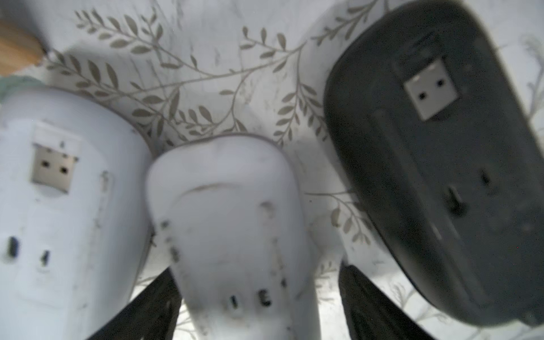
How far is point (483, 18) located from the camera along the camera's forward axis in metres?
0.07

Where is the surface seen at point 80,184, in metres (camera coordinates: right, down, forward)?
(-0.062, 0.006, 0.064)

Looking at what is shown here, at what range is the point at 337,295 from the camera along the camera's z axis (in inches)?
3.91

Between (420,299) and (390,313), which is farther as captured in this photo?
(420,299)

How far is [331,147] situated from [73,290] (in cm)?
11.4

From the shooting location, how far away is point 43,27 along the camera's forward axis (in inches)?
3.06

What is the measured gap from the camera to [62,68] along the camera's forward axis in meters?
0.08

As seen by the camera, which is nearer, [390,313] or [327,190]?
[390,313]

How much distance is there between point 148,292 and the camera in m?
0.07

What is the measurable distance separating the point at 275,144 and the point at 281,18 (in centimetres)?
4.7

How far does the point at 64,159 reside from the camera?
63 millimetres

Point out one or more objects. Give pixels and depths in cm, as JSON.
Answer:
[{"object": "dark mouse", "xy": [435, 161], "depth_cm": 6.0}, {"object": "white mouse", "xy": [67, 191], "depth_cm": 6.4}]

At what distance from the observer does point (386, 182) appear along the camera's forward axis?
0.06 meters

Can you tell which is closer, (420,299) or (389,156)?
(389,156)

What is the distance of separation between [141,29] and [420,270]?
13.7cm

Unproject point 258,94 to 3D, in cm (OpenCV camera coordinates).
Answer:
(-0.2, -2.9, 8.1)

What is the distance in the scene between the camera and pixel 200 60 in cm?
7.9

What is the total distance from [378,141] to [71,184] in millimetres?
103
